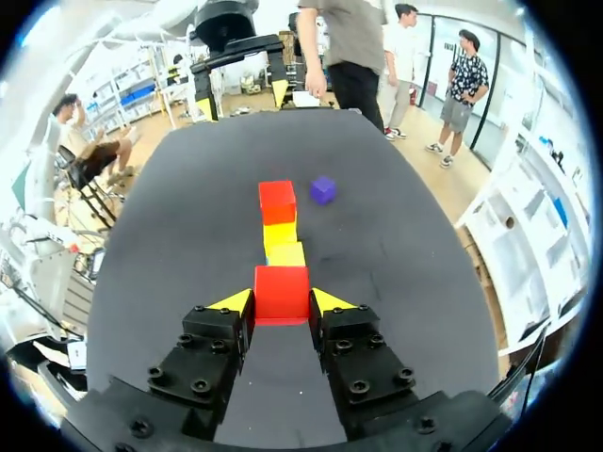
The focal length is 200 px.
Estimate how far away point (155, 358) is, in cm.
16.6
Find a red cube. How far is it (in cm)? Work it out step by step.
Position in the image: (277, 197)
Edge pixels: (276, 182), (279, 222)
Span in the image = √((279 - 276)² + (222 - 182)²) = 40 px
True span ≈ 3.7 cm
Depth = focal length · true span / span in the image = 200 · 3.7 / 40 = 18.5 cm
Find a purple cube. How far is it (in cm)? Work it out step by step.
Position in the image: (323, 190)
Edge pixels: (312, 197), (335, 183)
Span in the image = √((335 - 312)² + (197 - 183)²) = 27 px
True span ≈ 4.5 cm
Depth = focal length · true span / span in the image = 200 · 4.5 / 27 = 33.3 cm
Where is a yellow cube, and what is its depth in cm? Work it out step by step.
Position in the image: (285, 254)
Edge pixels: (268, 254), (303, 254)
Span in the image = 303 - 268 = 35 px
True span ≈ 2.9 cm
Depth = focal length · true span / span in the image = 200 · 2.9 / 35 = 16.6 cm
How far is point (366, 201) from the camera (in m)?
0.33
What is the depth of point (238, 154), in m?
0.43
